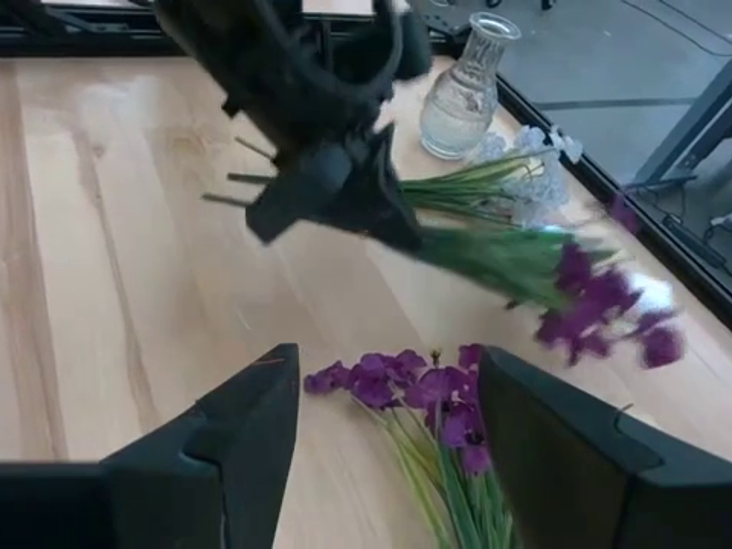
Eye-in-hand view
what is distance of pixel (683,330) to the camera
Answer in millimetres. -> Approximately 453 mm
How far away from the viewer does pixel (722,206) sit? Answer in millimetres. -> Approximately 2495 mm
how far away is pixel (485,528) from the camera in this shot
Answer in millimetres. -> Approximately 270 mm
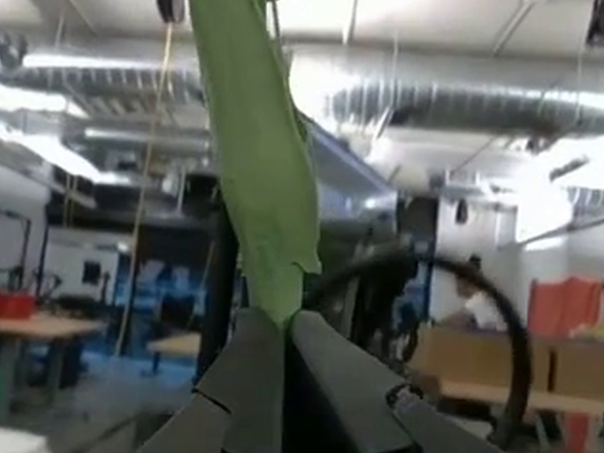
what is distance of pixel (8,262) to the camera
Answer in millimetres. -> Approximately 5192 mm
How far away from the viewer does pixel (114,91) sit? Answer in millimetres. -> Approximately 4471 mm
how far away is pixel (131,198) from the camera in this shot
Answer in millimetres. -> Approximately 5662 mm
